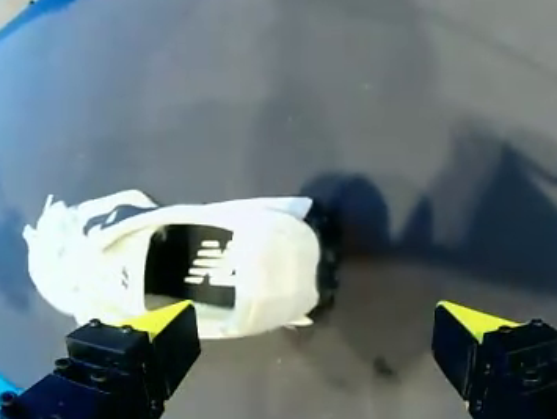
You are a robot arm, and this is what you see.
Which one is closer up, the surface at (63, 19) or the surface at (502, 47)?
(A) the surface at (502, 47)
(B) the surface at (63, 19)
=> A
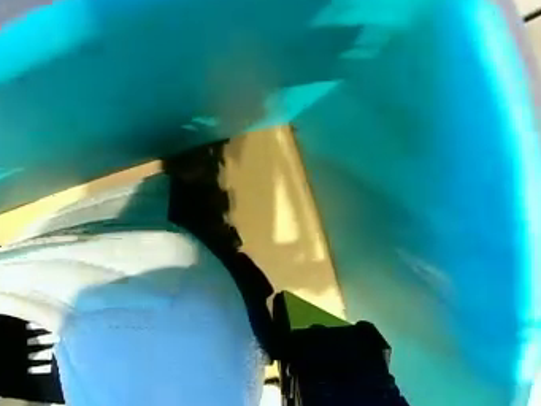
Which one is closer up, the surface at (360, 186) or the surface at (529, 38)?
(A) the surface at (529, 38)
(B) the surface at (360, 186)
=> B
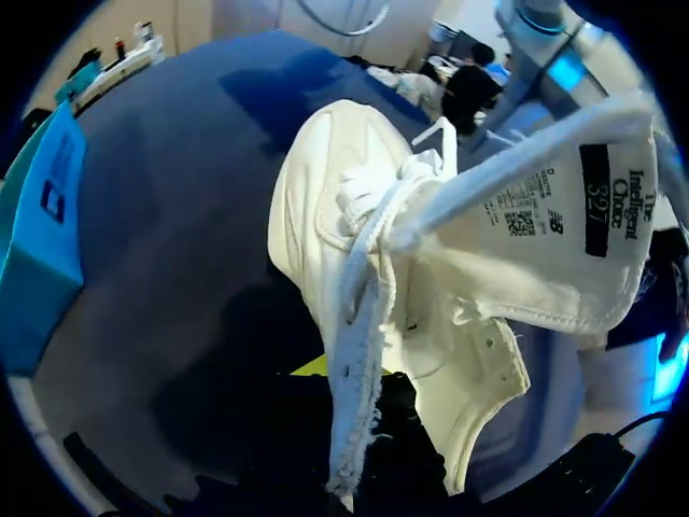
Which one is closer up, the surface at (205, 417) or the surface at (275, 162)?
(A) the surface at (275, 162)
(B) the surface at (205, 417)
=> B
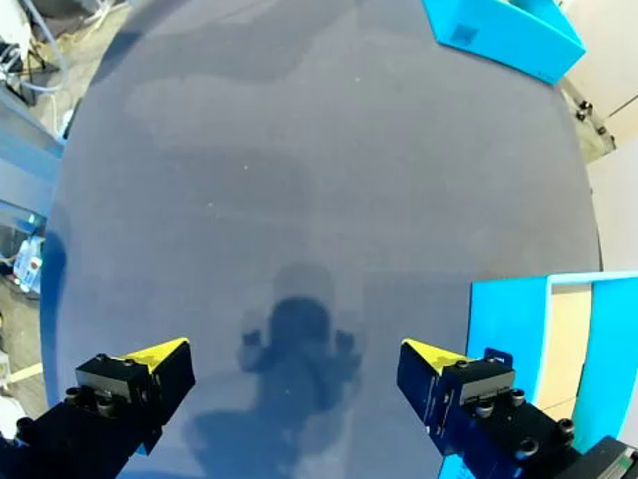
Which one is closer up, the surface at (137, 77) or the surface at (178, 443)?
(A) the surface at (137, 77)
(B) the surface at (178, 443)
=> B
